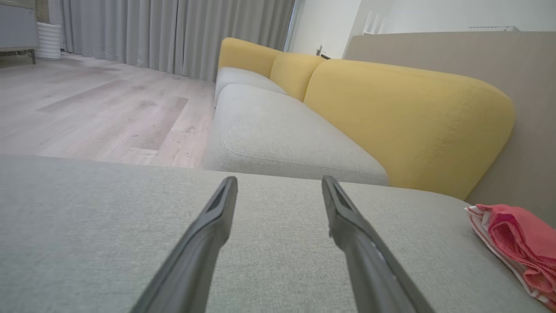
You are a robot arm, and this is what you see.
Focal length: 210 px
<question>What is the distance between the camera and the yellow backrest at pixel (391,113) in m? Round it.</question>
<answer>0.79 m</answer>
<question>which one is more distant the point at (111,187) or the point at (78,24)</question>
<answer>the point at (78,24)</answer>
<question>Is the point at (501,186) out past 2 m from the camera?</question>
<answer>no</answer>
<question>Check if the point at (108,64) is closer to camera than the point at (51,119).</question>
<answer>no</answer>
<question>If I'm looking through this camera, how far away is the point at (48,291) in m? Round it.</question>
<answer>0.14 m</answer>
